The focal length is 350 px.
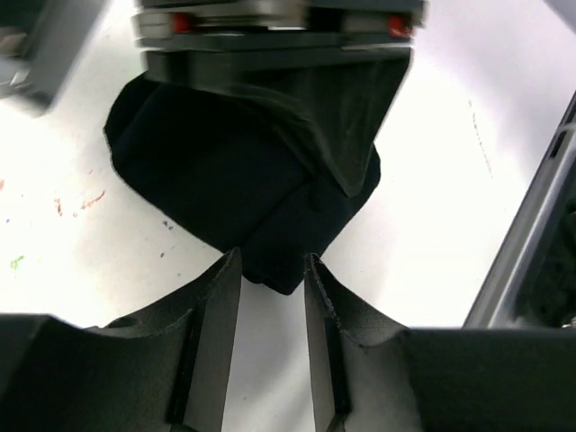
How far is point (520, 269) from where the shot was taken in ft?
0.86

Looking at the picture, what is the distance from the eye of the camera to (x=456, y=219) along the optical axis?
0.844 ft

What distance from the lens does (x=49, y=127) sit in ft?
0.60

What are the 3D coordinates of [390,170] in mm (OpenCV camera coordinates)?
(73, -34, 249)

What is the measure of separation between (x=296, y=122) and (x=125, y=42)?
0.14 m

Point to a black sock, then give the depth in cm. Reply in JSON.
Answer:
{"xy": [226, 180], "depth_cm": 19.4}

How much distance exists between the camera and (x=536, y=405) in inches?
1.17

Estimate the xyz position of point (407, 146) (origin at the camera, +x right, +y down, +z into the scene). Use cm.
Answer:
(9.0, -5.4, 26.1)

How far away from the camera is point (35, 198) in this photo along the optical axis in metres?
0.17

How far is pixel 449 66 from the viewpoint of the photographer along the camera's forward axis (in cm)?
30.4

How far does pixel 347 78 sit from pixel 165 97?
9.7 cm

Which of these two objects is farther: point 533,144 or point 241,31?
point 533,144

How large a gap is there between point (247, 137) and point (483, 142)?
8.16 inches

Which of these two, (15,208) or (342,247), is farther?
(342,247)

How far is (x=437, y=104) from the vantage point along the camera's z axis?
0.28 meters

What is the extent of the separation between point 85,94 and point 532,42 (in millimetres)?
417

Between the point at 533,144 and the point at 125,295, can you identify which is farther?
the point at 533,144

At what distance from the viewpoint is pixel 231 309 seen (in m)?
0.13
